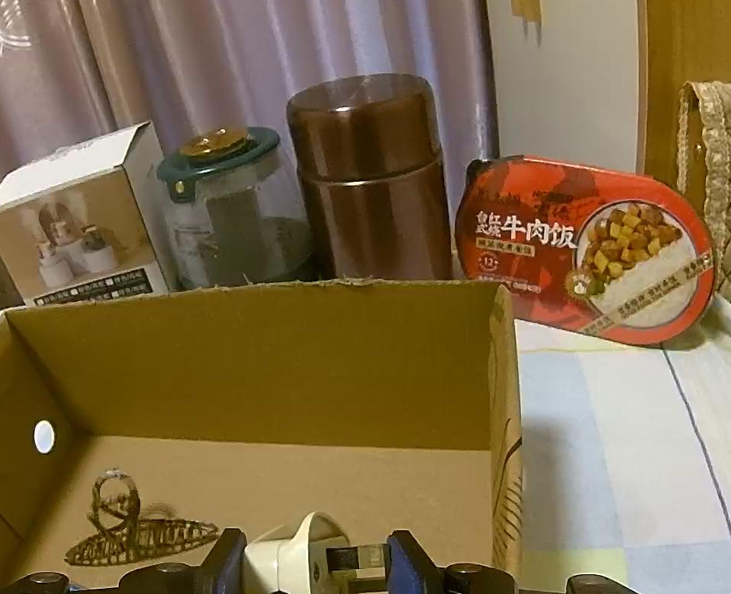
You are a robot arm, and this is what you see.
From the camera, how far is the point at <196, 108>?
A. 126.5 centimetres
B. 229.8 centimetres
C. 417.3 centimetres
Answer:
A. 126.5 centimetres
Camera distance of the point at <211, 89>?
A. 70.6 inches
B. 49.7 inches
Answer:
B. 49.7 inches
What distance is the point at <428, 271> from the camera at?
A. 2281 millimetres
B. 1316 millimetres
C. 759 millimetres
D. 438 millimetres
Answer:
D. 438 millimetres
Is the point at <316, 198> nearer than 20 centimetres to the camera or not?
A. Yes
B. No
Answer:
B. No
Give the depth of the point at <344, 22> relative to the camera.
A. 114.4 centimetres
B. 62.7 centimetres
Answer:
A. 114.4 centimetres
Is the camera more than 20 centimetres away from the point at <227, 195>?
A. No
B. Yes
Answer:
B. Yes
